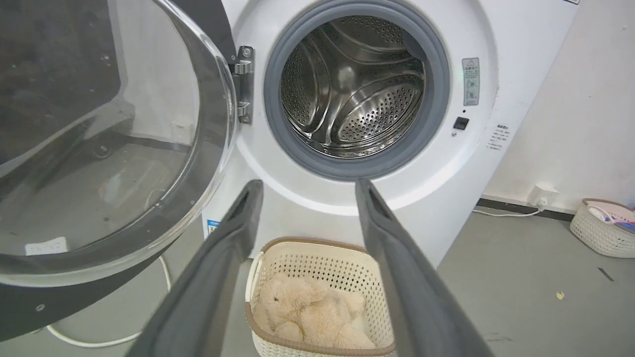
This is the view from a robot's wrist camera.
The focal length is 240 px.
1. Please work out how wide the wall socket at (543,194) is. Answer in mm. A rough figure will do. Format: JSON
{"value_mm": 107}
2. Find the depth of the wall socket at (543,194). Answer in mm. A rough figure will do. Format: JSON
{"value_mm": 1024}
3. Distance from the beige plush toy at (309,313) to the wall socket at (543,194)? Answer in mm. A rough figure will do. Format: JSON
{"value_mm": 1169}
